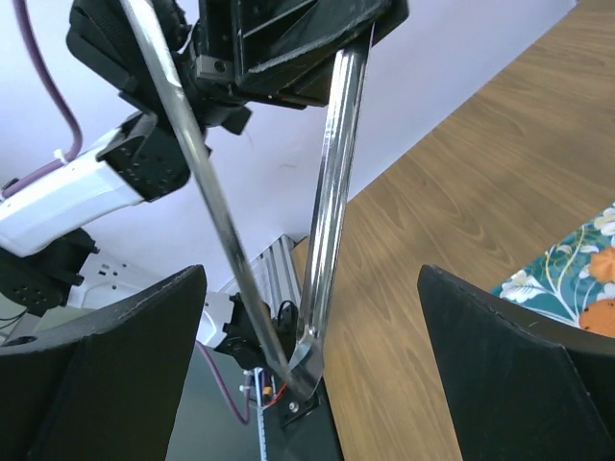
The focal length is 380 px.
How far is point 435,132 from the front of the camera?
68.9cm

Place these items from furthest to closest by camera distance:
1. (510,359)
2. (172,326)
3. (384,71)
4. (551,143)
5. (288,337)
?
(384,71) > (288,337) > (551,143) > (172,326) > (510,359)

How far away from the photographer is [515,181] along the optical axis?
507 millimetres

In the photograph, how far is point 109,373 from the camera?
8.5 cm

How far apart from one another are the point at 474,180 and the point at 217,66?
1.521 ft

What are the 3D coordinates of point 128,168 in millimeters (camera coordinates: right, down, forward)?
(-153, -53, 312)

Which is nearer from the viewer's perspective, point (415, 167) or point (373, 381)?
point (373, 381)

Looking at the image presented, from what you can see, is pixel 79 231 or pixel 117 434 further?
pixel 79 231

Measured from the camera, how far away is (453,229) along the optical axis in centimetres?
53.7

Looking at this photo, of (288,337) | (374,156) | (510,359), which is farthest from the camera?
(374,156)

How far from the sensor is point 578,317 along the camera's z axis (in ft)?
1.191

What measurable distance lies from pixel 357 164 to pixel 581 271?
45.5cm

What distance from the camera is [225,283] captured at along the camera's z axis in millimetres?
889

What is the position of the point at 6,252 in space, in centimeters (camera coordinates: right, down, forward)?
(-31.7, 2.1, 38.5)

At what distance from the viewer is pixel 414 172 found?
2.191 feet

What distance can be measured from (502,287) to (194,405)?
0.534m

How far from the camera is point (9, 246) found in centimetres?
38.1

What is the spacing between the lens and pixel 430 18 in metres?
0.624

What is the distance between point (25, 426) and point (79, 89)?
0.690 m

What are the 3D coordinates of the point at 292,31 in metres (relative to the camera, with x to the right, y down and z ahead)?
(-0.009, -0.098, 0.181)

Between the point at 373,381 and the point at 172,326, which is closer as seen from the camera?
the point at 172,326

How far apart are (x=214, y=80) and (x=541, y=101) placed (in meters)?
0.540

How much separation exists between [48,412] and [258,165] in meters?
0.682
